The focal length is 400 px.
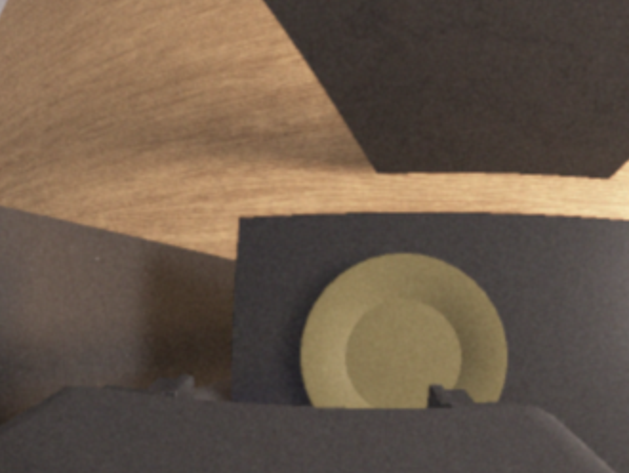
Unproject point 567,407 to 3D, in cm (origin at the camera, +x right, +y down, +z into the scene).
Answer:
(25.8, 16.7, 32.9)

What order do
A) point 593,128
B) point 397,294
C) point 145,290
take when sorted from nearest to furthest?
point 397,294
point 145,290
point 593,128

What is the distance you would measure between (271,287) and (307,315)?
2.19 inches

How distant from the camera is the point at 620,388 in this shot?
312 mm

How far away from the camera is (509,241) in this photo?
383mm

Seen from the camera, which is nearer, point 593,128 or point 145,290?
point 145,290

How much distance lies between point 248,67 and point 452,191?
40.25 inches

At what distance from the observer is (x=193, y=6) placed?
189.8 centimetres

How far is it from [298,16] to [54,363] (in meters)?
0.67

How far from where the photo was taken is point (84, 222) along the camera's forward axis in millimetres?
1866

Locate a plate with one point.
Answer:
(401,336)

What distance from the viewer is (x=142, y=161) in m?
1.78

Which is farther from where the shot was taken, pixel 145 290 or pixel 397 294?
pixel 145 290

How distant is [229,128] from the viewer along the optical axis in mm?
1630

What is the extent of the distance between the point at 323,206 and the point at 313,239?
973 millimetres

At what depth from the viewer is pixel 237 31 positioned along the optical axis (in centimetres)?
173.8

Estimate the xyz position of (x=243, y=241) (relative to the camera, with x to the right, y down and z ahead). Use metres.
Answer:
(-0.087, 0.005, 0.487)

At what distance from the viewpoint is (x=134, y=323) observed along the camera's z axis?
699 mm
